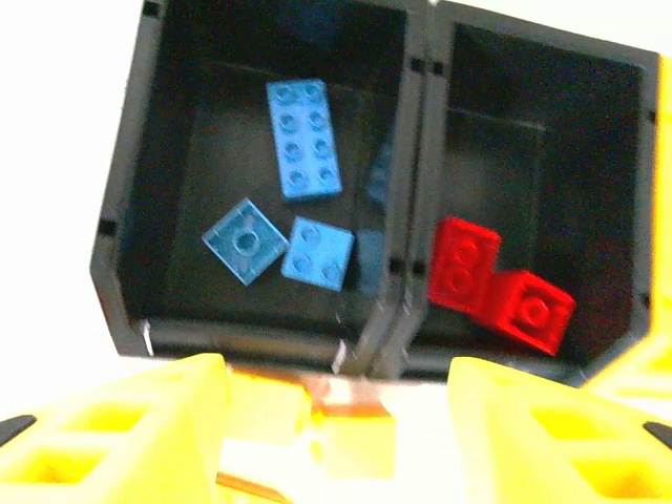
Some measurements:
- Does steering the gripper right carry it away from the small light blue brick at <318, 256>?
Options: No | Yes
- Yes
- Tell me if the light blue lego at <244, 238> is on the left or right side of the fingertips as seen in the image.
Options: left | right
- left
